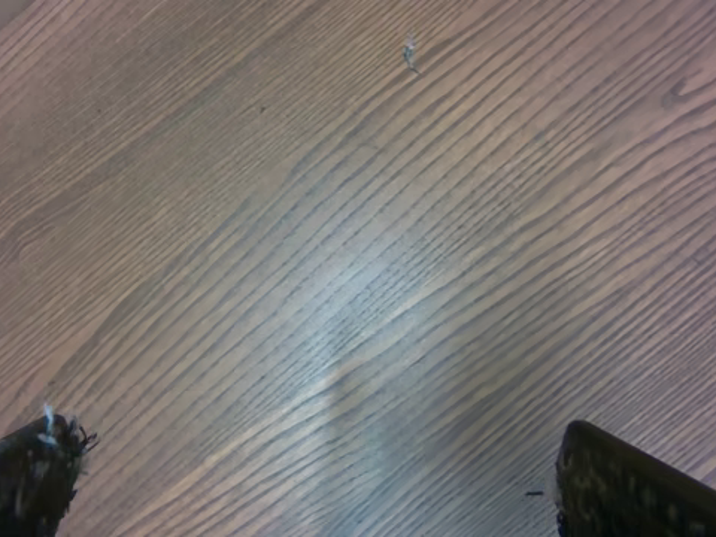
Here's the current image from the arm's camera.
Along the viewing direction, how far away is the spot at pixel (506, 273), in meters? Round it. Around 0.29 meters.
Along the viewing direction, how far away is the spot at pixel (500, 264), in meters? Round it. Around 0.30 meters.
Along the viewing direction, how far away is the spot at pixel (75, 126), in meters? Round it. Around 0.35 meters.
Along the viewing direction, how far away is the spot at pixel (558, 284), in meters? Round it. Around 0.29 meters.
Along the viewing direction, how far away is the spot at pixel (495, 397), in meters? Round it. Around 0.28 meters.
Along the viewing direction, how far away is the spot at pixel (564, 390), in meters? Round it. Around 0.28 meters.
